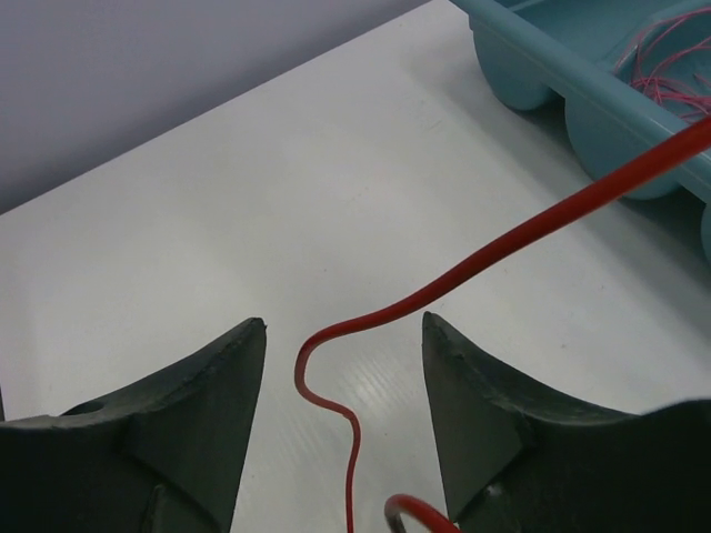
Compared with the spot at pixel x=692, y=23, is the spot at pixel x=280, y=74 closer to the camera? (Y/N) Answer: N
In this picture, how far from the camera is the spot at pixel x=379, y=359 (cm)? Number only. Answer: 27
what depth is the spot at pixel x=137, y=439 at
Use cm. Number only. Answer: 6
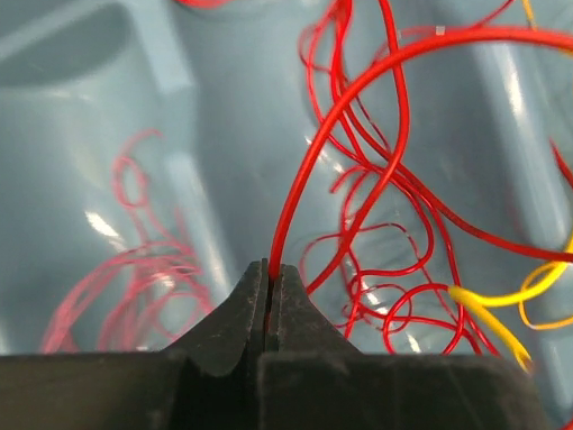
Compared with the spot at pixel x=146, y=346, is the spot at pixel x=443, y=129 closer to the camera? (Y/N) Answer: Y
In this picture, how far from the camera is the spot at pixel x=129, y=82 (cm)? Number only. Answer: 24
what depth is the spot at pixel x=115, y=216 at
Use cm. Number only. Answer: 26
